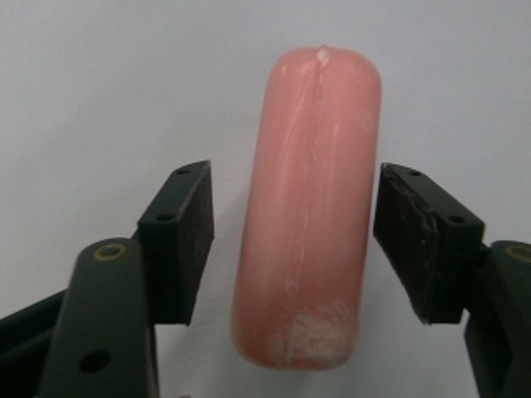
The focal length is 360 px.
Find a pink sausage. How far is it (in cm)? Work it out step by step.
Position in the image: (307, 219)
Edges: (290, 367), (323, 47)
Size in pixels = sqrt((323 - 290)**2 + (367 - 47)**2) = 322 px
Actual size ~ 7.6 cm
Distance from the camera = focal length * actual size / size in pixels = 360 * 7.6 / 322 = 8.5 cm
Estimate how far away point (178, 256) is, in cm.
7.6
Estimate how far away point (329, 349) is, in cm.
7.9
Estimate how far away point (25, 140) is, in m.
0.135
